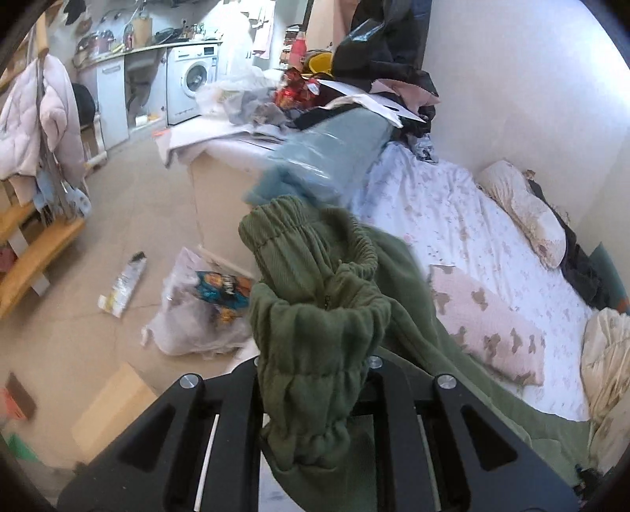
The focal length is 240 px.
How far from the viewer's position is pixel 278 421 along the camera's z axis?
61 mm

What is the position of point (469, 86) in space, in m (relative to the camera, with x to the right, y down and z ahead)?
(0.802, -0.873, 0.843)

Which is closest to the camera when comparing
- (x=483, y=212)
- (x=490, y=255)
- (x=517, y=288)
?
(x=517, y=288)

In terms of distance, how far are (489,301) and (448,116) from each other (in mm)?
1125

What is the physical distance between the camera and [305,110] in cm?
54.3

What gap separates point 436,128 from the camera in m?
1.077

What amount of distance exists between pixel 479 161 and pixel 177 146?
1.427 m

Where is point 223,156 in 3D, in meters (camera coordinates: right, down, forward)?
(-0.192, -0.201, 0.449)

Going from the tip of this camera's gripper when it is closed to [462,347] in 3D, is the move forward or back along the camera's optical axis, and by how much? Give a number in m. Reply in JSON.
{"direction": "forward", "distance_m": 0.193}

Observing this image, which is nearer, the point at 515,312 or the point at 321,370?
the point at 321,370

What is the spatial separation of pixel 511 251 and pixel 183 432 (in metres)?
0.941

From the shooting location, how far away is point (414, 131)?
0.939 m

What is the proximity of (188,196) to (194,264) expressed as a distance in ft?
1.842

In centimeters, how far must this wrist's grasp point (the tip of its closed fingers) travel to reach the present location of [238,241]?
58.3

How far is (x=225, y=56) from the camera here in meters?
1.802

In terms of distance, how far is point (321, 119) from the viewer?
1.714ft

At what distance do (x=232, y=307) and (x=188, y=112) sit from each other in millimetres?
2213

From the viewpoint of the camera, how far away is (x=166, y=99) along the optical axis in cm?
159.9

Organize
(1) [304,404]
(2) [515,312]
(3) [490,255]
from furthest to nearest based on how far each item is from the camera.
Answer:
(3) [490,255], (2) [515,312], (1) [304,404]

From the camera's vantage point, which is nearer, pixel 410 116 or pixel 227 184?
pixel 227 184

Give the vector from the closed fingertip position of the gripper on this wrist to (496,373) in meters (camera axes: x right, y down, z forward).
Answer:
(0.327, 0.183, 0.175)

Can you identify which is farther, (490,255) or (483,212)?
(483,212)

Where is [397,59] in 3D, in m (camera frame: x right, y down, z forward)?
(0.323, -0.773, 0.694)

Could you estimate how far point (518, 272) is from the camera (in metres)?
0.570

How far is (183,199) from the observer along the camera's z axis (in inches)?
44.32

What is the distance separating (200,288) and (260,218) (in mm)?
643

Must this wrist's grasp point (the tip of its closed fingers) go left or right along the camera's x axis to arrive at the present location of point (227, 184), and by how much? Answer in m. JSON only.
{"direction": "left", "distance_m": 0.205}
